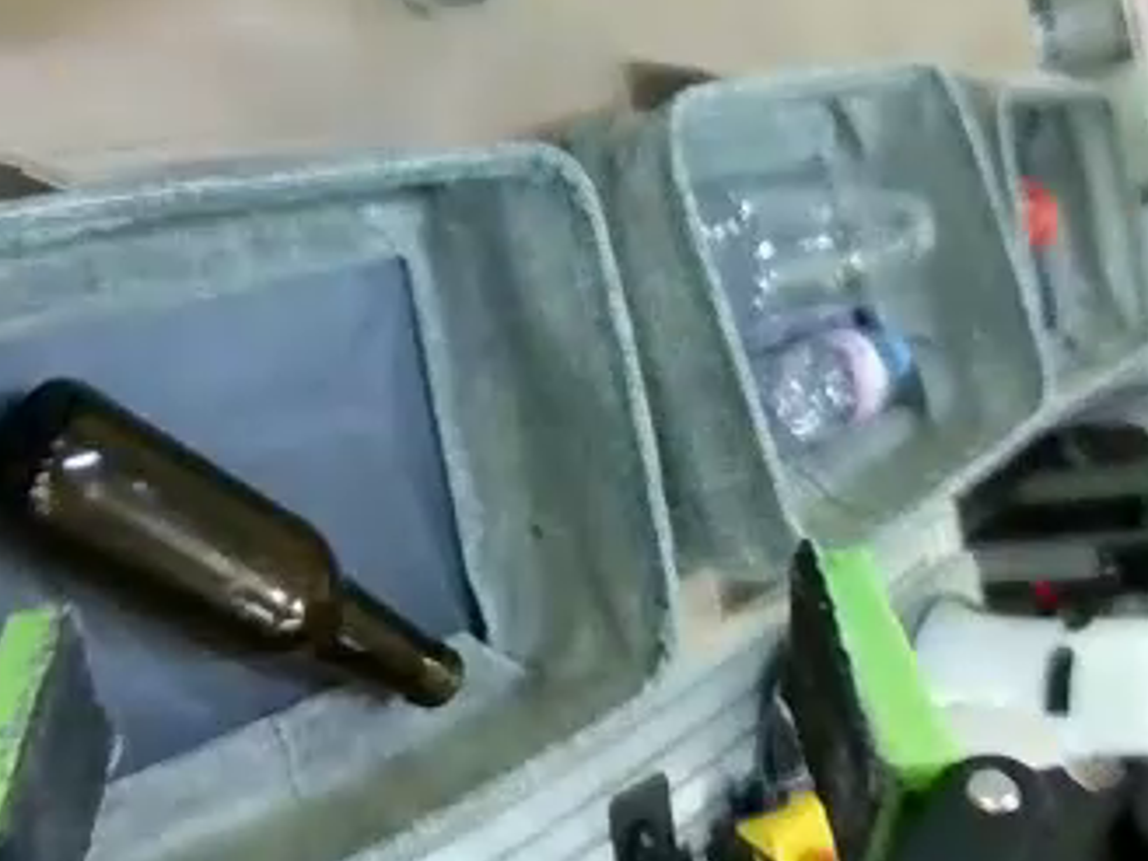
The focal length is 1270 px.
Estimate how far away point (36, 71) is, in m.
0.431
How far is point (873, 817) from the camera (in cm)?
10.5
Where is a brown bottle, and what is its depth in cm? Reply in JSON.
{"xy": [85, 477], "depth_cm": 36.8}
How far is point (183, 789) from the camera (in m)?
0.420
